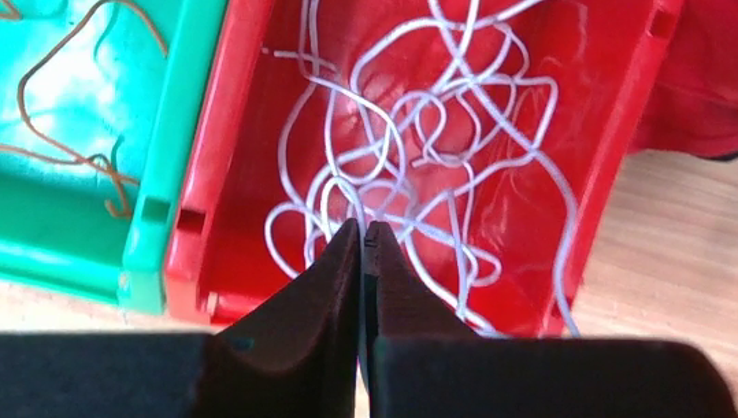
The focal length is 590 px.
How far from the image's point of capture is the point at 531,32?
0.226 m

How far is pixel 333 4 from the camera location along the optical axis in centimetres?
21.6

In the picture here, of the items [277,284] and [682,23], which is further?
[277,284]

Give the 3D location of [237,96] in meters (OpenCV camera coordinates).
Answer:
(-0.034, -0.029, 0.153)

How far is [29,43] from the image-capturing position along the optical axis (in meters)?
0.212

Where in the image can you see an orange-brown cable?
(22, 80)

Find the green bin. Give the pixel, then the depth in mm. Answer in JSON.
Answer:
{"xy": [159, 189], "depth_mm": 158}

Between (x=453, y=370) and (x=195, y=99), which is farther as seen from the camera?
(x=195, y=99)

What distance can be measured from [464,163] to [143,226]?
12.8 cm

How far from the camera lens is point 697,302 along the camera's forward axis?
0.279m

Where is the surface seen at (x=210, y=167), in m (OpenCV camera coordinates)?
(-0.042, -0.011, 0.157)

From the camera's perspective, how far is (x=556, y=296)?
0.593 feet

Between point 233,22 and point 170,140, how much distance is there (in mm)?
35

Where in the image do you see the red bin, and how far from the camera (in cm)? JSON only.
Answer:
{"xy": [227, 80], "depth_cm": 15.1}

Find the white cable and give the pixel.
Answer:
[419, 121]

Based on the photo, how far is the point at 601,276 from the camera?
10.60 inches

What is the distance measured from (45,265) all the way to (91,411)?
0.612 ft

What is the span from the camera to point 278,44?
0.214m

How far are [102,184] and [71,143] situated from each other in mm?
19

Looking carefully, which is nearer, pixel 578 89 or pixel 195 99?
pixel 195 99

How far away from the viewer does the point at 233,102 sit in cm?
15.3
